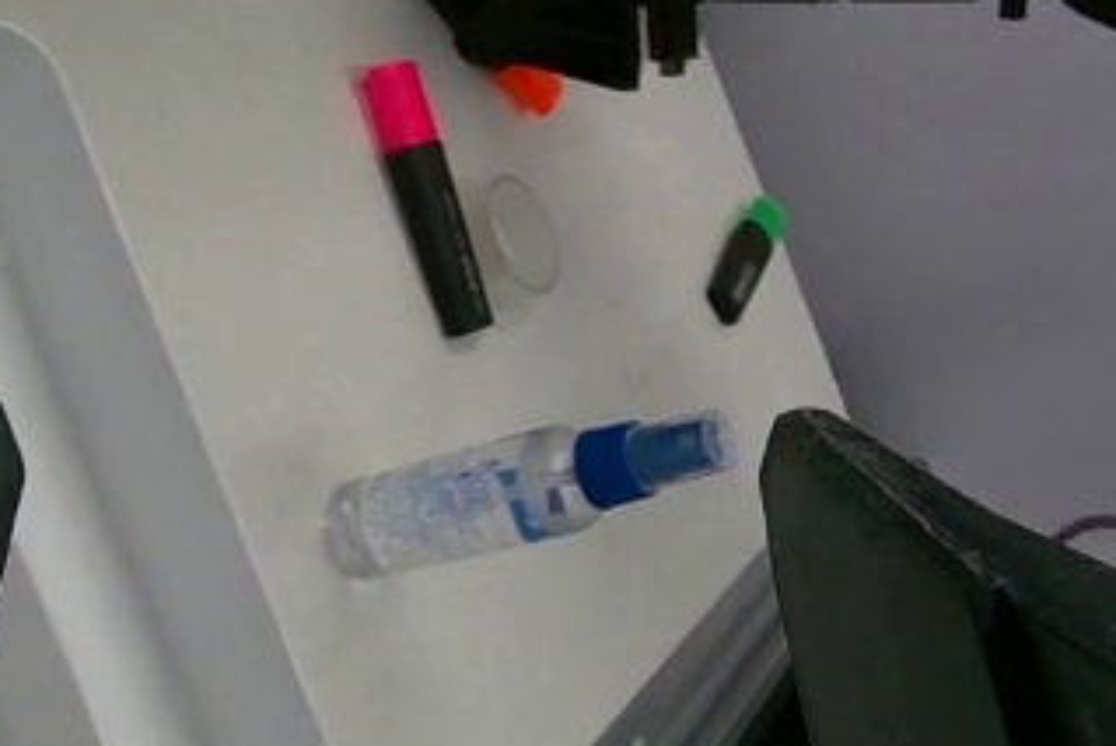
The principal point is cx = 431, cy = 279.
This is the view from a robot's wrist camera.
Q1. Give three numbers, x, y, z, in centimeters: the position of the small bottle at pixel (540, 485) relative to the camera, with axes x right, y down, z forward.
A1. (3.0, 5.8, 38.7)

